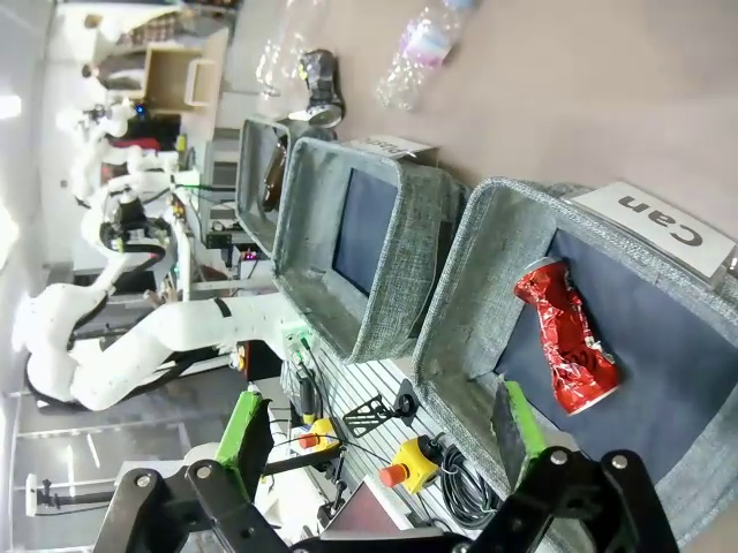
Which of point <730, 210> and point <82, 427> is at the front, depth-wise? Point <730, 210>.
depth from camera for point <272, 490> About 1.18 m.
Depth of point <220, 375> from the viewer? About 4.09 m.
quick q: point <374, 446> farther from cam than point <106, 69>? No.
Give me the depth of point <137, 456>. About 3.02 m.
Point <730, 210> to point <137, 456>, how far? About 3.91 m.
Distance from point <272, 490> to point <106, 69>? About 4.92 m.
